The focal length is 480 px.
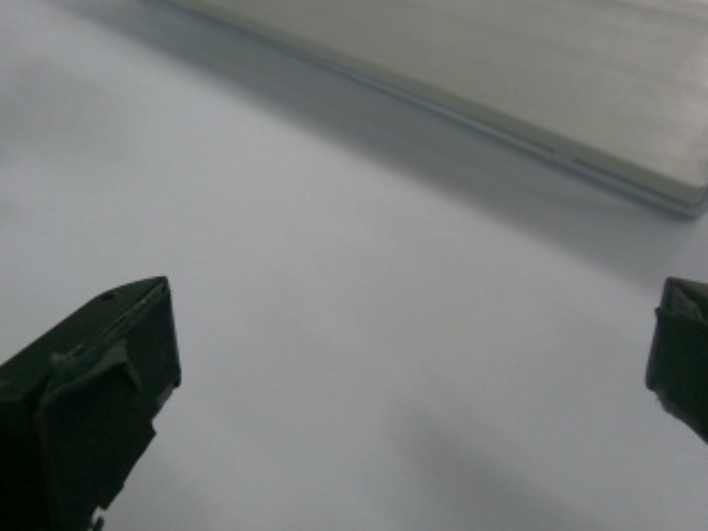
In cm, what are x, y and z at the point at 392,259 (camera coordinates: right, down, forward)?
(1.6, -0.2, 19.6)

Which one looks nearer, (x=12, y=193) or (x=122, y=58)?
(x=12, y=193)

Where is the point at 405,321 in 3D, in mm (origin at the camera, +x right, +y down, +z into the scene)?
(19, 21, 179)

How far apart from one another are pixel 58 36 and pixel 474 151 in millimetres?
300

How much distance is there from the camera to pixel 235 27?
1.035 feet

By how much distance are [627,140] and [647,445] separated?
126mm

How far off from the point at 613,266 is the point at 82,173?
25.0 centimetres

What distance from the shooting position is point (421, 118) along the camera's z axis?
24.7 centimetres

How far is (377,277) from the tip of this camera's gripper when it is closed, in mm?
80

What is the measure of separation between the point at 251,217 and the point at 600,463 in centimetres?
16.4

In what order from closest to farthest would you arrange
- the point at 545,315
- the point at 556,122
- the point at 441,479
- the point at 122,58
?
1. the point at 441,479
2. the point at 545,315
3. the point at 556,122
4. the point at 122,58

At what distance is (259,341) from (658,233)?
0.537ft

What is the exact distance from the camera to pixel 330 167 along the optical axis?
23.2 centimetres

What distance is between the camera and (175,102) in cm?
27.5

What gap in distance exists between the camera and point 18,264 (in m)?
0.21

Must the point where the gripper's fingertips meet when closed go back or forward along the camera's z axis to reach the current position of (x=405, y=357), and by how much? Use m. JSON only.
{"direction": "forward", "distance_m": 0.059}

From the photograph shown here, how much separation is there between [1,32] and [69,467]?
405 mm

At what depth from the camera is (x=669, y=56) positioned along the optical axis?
0.768 feet

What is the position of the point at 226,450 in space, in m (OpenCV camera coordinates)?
(-0.041, 0.060, 0.158)

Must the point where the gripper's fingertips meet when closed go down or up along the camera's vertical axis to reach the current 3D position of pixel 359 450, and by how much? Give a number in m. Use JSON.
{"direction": "down", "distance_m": 0.053}

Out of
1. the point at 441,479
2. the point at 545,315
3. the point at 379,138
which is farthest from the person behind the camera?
the point at 379,138

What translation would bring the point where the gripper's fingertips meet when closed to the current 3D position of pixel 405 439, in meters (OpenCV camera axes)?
(0.004, 0.049, 0.042)

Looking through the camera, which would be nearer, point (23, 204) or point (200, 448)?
point (200, 448)

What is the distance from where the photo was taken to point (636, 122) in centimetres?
20.7

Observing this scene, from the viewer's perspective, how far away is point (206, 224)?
0.22m

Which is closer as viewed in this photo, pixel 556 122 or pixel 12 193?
pixel 556 122

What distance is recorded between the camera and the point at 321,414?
16.2 centimetres
